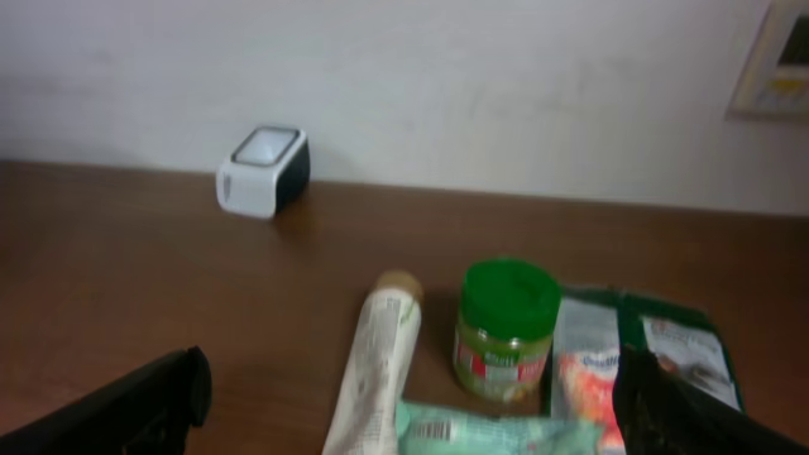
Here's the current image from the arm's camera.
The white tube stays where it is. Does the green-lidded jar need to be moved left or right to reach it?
left
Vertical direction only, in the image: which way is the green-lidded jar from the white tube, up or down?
up
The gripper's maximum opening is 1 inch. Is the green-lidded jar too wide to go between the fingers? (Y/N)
Y
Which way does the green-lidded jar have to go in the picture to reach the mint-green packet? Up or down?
down
